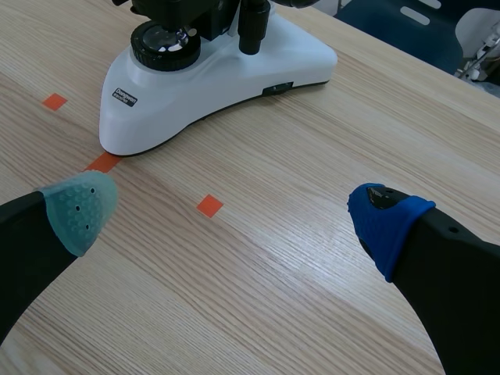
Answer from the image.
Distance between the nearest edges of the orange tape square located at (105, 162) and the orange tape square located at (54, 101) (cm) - 8 cm
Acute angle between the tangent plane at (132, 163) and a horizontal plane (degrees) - 0 deg
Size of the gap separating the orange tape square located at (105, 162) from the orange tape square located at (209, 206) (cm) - 10 cm
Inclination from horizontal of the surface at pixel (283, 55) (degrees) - 18 deg
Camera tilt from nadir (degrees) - 29 deg
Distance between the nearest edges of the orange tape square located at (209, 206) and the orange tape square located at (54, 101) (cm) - 20 cm
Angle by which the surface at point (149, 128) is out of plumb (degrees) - 13 deg
